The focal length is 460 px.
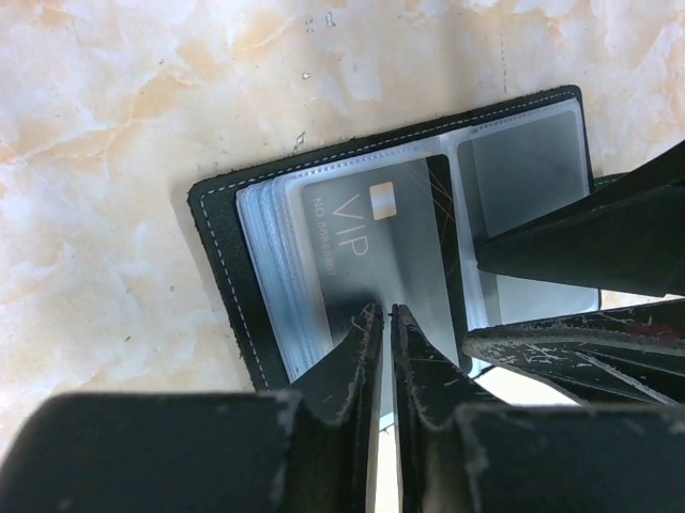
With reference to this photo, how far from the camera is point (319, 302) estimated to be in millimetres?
150

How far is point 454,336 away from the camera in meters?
0.171

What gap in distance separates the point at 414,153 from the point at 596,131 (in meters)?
0.097

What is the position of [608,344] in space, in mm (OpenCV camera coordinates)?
(67, 22, 111)

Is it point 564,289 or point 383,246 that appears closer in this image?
point 383,246

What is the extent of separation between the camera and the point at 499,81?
169mm

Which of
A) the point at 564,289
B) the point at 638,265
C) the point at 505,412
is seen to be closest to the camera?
the point at 505,412

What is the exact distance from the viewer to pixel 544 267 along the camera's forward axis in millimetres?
158

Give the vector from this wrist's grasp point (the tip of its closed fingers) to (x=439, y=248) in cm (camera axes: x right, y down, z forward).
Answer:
(2.1, -2.2, 1.4)

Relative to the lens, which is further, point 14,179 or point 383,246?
point 383,246

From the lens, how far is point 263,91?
0.458ft

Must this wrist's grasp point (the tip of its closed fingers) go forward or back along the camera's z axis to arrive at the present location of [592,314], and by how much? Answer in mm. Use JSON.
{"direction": "back", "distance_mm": 34}

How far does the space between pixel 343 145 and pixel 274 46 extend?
0.035m

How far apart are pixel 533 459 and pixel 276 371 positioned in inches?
4.96

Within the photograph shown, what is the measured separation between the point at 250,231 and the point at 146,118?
0.041 metres

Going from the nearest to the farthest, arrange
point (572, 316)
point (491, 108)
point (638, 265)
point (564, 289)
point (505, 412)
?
point (505, 412), point (572, 316), point (638, 265), point (491, 108), point (564, 289)

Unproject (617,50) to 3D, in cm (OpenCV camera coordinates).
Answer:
(12.0, -9.0, 18.9)

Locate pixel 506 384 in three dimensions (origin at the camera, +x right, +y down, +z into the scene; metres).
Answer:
(0.072, 0.056, 0.195)

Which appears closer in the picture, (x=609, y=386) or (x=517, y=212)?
(x=609, y=386)

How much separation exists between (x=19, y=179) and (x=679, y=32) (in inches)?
10.50

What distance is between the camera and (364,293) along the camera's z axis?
0.508ft

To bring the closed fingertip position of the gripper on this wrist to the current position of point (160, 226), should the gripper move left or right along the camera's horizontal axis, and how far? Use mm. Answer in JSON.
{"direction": "left", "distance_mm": 65}

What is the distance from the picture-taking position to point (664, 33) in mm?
199

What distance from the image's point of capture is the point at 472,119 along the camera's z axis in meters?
0.162

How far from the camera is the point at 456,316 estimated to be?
170 millimetres

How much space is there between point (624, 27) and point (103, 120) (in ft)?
0.676

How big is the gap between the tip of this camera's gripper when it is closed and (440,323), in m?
0.029
